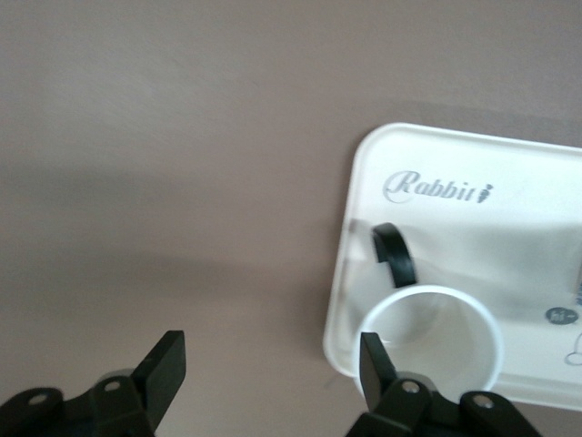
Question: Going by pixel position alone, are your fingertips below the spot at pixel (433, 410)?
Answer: No.

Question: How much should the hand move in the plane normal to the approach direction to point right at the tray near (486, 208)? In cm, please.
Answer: You point straight at the tray after moving 17.0 centimetres to the right and 6.2 centimetres up.

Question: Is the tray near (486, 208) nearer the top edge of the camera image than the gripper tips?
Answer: Yes.

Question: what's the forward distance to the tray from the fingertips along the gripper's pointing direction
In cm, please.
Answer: Along the gripper's pointing direction, the tray lies ahead of the fingertips by 13.4 centimetres.

